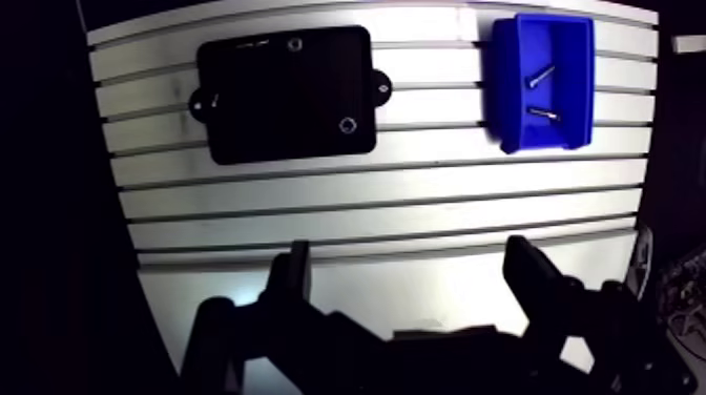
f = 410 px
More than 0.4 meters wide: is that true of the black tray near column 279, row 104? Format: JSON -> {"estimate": false}
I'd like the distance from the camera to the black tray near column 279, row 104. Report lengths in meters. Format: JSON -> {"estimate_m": 0.458}
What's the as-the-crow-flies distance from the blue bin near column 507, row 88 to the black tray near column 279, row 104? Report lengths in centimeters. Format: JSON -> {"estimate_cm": 26.6}
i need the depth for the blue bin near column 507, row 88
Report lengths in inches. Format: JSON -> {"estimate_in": 16.6}
